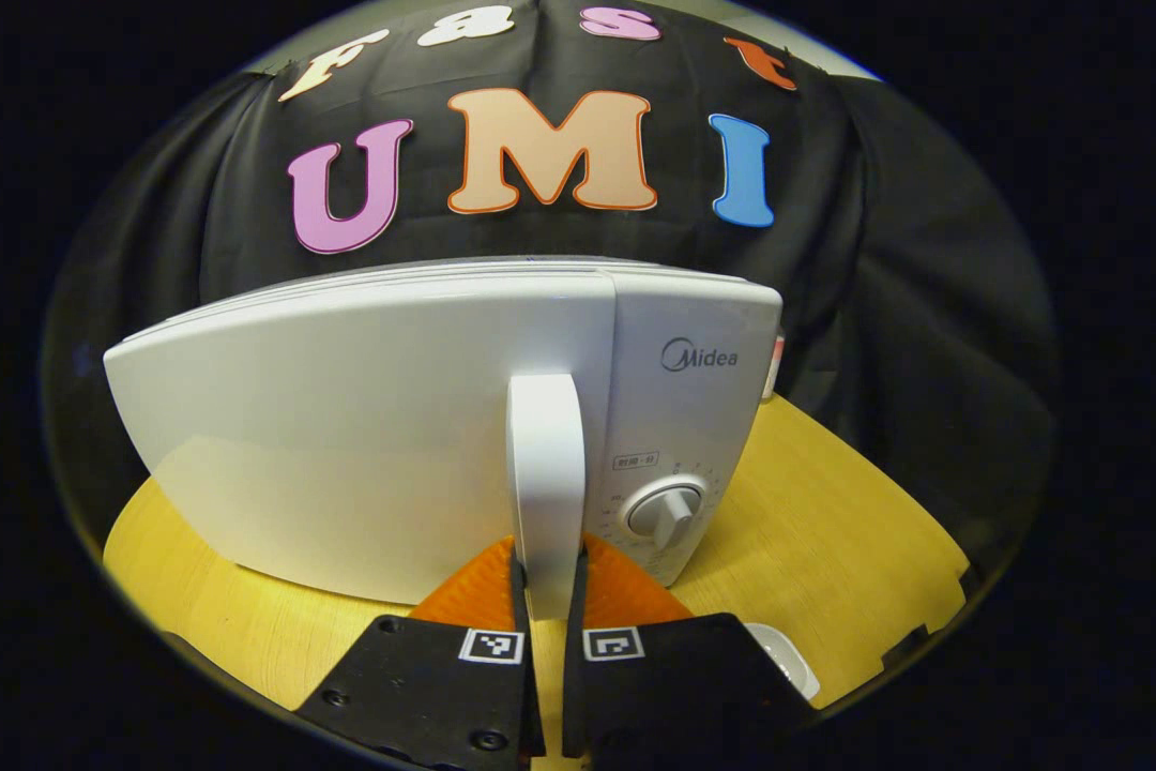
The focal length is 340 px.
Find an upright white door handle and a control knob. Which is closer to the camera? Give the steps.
Upright white door handle: pixel (546, 471), depth: about 9.0 cm
Control knob: pixel (667, 512), depth: about 13.5 cm
Depths: 9.0 < 13.5
Answer: upright white door handle
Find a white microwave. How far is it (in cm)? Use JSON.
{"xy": [369, 428], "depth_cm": 11.0}
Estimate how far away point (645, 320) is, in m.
0.101
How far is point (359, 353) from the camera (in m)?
0.097
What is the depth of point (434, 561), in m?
0.150
